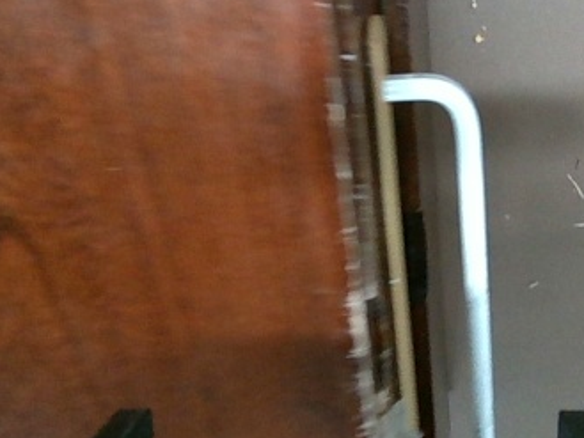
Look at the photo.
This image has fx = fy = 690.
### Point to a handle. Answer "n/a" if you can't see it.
[474, 265]

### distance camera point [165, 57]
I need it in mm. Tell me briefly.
181 mm or so.

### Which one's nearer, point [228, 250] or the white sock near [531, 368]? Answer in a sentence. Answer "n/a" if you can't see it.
n/a

